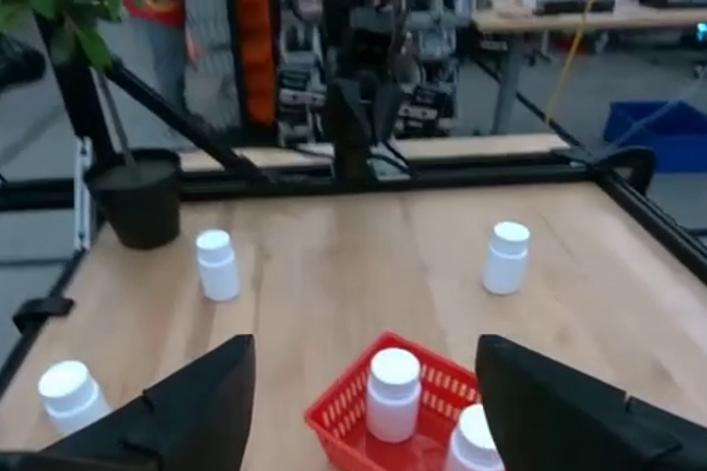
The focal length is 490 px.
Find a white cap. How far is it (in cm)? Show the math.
Location: (396, 366)
Edges: (395, 348), (395, 398)
Size in the image = 398 − 348 = 50 px
Physical size ≈ 3.7 cm
Distance = focal length × physical size / size in the image = 490 × 3.7 / 50 = 36.3 cm
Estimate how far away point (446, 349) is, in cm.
46.0
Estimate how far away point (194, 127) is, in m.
0.651
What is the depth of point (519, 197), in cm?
68.1
